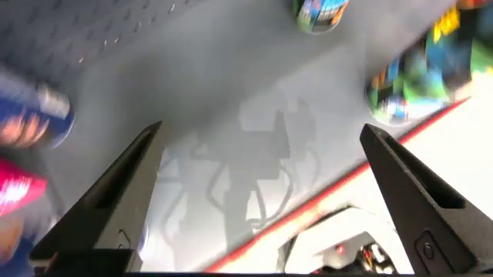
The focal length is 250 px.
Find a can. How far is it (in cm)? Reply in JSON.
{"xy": [317, 12], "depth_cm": 30.4}
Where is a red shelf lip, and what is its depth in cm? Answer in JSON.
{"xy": [305, 210], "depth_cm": 29.0}
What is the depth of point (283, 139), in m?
0.31
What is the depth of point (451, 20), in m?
0.19
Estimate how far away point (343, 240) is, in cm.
29.2
